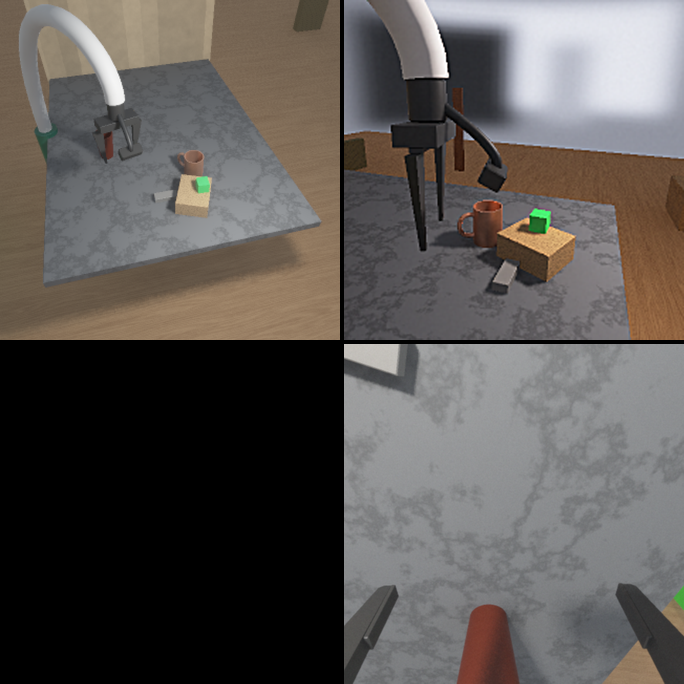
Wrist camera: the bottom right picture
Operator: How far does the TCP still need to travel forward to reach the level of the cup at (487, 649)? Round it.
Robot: Estimated 0.08m.
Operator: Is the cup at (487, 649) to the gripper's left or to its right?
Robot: I'd say left.
